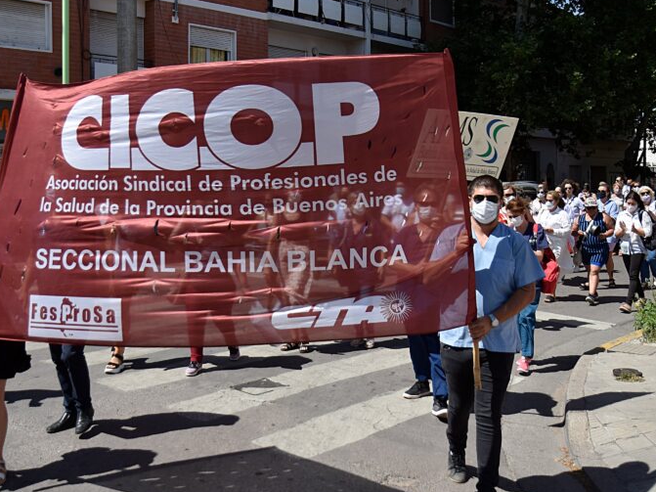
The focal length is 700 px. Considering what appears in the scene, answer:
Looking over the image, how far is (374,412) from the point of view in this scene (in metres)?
5.76

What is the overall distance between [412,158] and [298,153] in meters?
0.61

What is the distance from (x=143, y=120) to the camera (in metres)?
3.94

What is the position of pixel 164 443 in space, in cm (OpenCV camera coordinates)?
(-118, 142, 507)

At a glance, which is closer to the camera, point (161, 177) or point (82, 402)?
point (161, 177)

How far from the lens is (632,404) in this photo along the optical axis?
5.66m

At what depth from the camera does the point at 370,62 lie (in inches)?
148

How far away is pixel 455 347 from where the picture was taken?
406 cm

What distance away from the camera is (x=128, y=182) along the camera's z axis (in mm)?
3904

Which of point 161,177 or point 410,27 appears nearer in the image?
point 161,177

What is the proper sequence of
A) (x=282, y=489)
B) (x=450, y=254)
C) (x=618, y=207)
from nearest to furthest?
(x=450, y=254)
(x=282, y=489)
(x=618, y=207)

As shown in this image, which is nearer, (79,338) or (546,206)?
(79,338)

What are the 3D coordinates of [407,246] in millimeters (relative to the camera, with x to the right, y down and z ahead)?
(417, 4, 3690)

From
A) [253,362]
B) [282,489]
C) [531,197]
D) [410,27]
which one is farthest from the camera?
[410,27]

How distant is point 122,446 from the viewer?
5.01 m

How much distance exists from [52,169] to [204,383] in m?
3.16

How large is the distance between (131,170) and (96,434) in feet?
7.74

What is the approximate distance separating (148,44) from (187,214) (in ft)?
59.6

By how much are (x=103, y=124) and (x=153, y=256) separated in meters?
0.85

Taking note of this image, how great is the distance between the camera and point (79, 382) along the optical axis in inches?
206

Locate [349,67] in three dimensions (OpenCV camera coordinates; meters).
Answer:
(0.12, -0.97, 3.76)

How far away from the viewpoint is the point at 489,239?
402 cm

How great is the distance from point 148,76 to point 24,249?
3.95ft
